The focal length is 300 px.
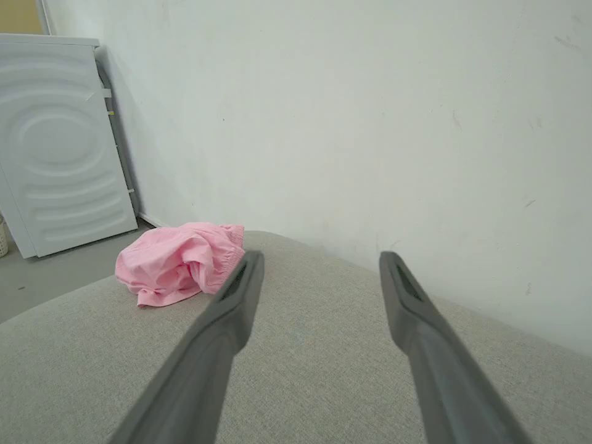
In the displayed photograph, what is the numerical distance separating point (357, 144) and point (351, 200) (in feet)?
0.38

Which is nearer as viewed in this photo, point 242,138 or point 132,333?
point 132,333

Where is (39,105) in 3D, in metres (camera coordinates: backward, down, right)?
(-1.266, -0.471, -1.032)

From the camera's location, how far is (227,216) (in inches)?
41.26

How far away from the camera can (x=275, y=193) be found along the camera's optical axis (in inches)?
31.96

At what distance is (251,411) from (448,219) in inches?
15.81

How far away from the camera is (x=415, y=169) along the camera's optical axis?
500 mm

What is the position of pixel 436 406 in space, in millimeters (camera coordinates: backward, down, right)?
(-59, 37, 28)

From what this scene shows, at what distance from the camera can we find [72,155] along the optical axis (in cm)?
139.6

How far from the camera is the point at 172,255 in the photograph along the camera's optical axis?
0.40 m

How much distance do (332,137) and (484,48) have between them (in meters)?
0.30

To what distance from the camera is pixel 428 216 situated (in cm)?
50.8

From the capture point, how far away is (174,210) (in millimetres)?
1399

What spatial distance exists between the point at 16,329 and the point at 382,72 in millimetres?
643

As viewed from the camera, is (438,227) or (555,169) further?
(438,227)

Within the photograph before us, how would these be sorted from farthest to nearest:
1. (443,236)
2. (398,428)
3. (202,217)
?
(202,217) > (443,236) > (398,428)

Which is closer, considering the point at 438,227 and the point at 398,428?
the point at 398,428

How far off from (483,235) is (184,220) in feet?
3.88

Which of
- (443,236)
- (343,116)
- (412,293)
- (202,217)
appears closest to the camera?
(412,293)

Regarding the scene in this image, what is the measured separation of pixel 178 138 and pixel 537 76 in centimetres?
107.3

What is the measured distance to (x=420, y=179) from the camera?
498mm

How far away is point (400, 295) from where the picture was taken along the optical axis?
8.4 centimetres

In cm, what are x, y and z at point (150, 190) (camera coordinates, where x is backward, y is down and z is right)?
(-156.3, -15.4, -71.7)
